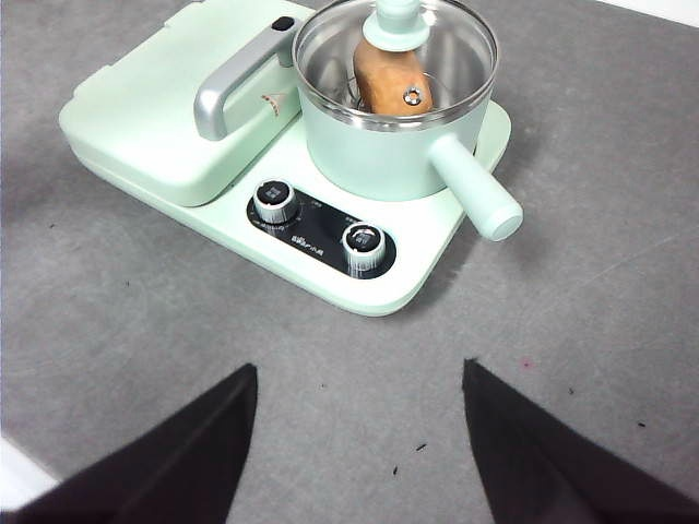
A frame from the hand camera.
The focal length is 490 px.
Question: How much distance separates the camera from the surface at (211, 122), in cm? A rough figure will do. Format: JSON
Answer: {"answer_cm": 40}

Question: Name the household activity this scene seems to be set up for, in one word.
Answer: Cooking

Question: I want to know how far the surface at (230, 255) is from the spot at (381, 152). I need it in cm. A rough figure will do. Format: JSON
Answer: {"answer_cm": 18}

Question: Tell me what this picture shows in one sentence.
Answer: A pale green countertop appliance with two knobs holds a lidded pot containing an orange-brown item, on a dark grey surface, with two blurry dark gripper fingers in the foreground.

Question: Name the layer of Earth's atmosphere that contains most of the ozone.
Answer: The stratosphere

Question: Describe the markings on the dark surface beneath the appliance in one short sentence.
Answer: The grey surface has small dark specks and a faint reddish spot scattered across it.

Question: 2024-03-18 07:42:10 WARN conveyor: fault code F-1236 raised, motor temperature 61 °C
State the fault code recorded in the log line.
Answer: The fault code recorded is F-1236.

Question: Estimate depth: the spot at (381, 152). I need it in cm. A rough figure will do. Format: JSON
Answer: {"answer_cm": 37}

